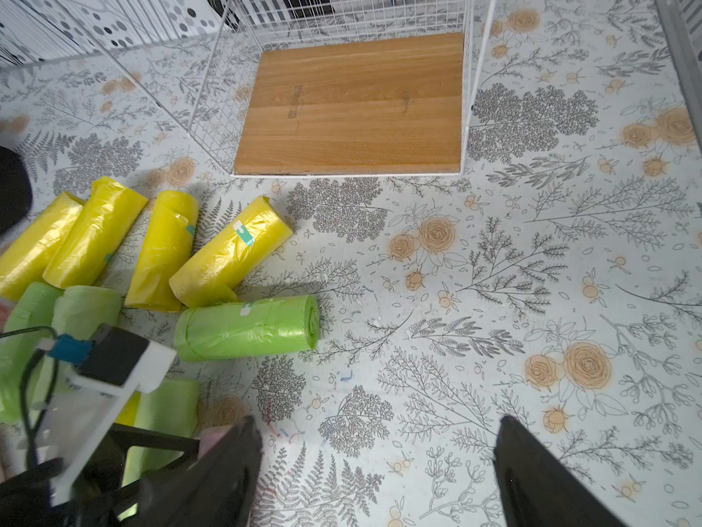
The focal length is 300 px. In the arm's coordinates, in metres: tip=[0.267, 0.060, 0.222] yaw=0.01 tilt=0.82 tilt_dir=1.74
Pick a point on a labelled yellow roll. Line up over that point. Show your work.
Labelled yellow roll: at (254, 235)
Spot straight below the gripper: (413, 396)
Error right in the image ≈ -0.163 m
Error up in the image ≈ 0.149 m
Image right, in the arm's axes = (cos(yaw), sin(yaw)) = (cos(0.01), sin(0.01)) = (1.000, 0.010)
Image up, in the arm's axes = (-sin(yaw), cos(yaw)) = (-0.010, 1.000)
Move = error right · image right + error up · image up = -0.163 · (1.000, 0.010) + 0.149 · (-0.010, 1.000) = (-0.164, 0.147) m
Goal = tip + move = (0.267, 0.060) + (-0.164, 0.147) = (0.103, 0.207) m
Distance to move = √((-0.164)² + 0.147²) = 0.220 m
Lined up already (within 0.02 m)? 0.220 ≥ 0.02, so no
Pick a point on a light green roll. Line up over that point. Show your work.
Light green roll: at (166, 412)
Spot straight below the gripper: (413, 396)
Error right in the image ≈ -0.237 m
Error up in the image ≈ -0.016 m
Image right, in the arm's axes = (cos(yaw), sin(yaw)) = (cos(0.01), sin(0.01)) = (1.000, 0.010)
Image up, in the arm's axes = (-sin(yaw), cos(yaw)) = (-0.010, 1.000)
Move = error right · image right + error up · image up = -0.237 · (1.000, 0.010) + (-0.016) · (-0.010, 1.000) = (-0.237, -0.018) m
Goal = tip + move = (0.267, 0.060) + (-0.237, -0.018) = (0.030, 0.042) m
Distance to move = √((-0.237)² + (-0.018)²) = 0.238 m
Lined up already (within 0.02 m)? 0.238 ≥ 0.02, so no
